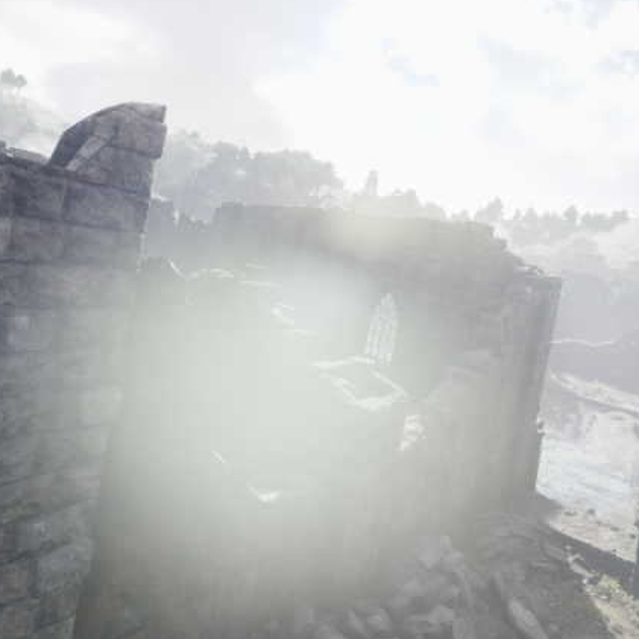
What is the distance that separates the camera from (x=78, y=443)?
4645 mm

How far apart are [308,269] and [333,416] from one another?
13559 millimetres

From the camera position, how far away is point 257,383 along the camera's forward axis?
1021cm

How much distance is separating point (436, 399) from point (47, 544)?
9.25 m

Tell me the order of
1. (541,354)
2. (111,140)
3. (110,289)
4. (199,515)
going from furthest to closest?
(541,354)
(199,515)
(110,289)
(111,140)

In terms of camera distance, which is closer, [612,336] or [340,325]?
[340,325]

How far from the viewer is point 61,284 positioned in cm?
418

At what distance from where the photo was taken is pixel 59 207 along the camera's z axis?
4.01 metres

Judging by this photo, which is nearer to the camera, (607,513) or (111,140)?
(111,140)

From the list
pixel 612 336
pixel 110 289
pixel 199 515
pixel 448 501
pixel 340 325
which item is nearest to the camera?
pixel 110 289

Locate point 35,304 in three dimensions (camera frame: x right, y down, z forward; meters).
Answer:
(-2.29, -0.15, 4.07)

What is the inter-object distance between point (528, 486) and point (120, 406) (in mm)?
17033

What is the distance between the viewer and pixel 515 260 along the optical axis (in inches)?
643

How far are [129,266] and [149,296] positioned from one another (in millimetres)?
569

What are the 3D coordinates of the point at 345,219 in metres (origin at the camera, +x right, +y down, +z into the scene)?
(1.15, -4.40, 20.65)

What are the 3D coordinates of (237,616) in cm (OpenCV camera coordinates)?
(-108, 395, 721)

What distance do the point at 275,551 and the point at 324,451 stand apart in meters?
1.67

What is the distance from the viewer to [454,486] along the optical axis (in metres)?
12.7

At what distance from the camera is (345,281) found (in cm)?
2079

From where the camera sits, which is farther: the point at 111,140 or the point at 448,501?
the point at 448,501

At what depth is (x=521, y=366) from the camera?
15423 mm

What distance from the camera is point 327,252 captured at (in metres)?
21.5

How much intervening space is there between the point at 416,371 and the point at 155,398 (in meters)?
14.2
